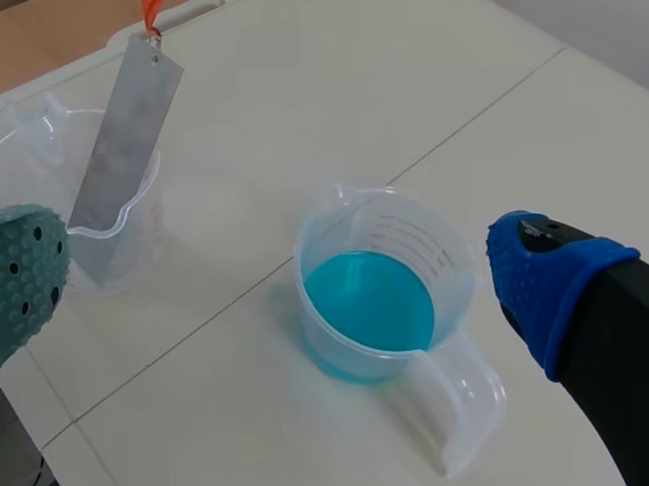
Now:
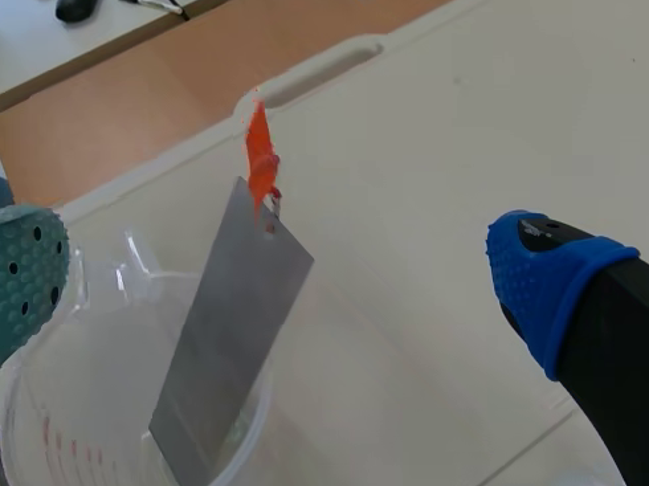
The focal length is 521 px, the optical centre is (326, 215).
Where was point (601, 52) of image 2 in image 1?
[378, 8]
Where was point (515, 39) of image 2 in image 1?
out of view
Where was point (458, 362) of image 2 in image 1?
[283, 191]
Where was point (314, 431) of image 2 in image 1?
[186, 239]
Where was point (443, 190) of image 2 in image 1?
[270, 93]
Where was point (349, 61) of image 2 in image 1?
[198, 11]
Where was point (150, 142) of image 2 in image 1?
hidden
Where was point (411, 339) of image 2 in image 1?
[251, 181]
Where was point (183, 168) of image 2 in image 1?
[68, 82]
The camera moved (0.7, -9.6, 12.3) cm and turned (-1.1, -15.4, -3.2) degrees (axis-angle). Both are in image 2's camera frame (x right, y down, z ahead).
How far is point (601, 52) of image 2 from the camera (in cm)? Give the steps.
In image 1: (378, 8)
Lens distortion: small
With the camera's turn undone = (378, 8) rotated by (1.1, 15.4, 3.2) degrees = (541, -11)
Disparity in y = -11 − 52 = -63 px
Pixels from centre = -11 − 215 = -226 px
Depth = (focal length × move down − pixels from centre × move ahead) / disparity = (521 × (-9.6) − (-226) × 12.3) / (-63) = (-5001.6 − (-2779.8)) / (-63) = -2221.8 / (-63) = 35.3 cm
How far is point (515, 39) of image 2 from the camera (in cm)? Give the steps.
In image 1: out of view, so can't triangulate
Estimated depth ≈ 37.3 cm
